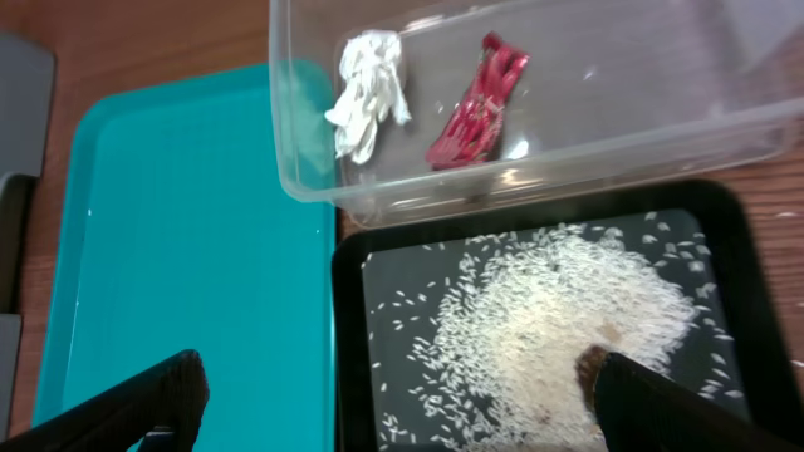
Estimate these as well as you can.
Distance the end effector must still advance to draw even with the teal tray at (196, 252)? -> 26.5 centimeters
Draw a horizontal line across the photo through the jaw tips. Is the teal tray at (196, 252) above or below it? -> Above
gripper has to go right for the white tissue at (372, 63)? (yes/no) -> No
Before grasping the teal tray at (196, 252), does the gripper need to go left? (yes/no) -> Yes
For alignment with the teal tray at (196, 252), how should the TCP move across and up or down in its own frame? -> Left by 19.3 centimeters, then down by 11.3 centimeters
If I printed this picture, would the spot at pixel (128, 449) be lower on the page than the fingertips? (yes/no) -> Yes
